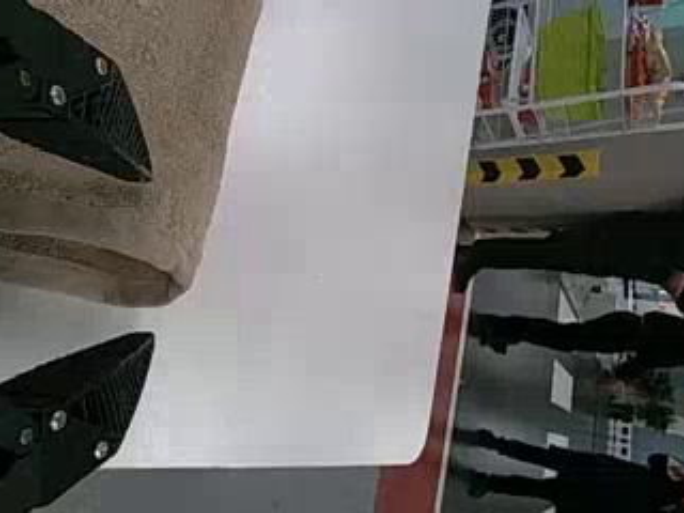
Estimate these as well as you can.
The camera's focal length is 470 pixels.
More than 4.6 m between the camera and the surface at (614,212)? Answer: No.
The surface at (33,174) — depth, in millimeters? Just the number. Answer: 170
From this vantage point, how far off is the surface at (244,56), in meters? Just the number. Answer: 0.262
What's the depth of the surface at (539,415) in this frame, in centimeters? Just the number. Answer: 520.7
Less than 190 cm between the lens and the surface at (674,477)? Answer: No.
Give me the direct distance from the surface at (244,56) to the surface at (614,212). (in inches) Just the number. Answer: 107.7
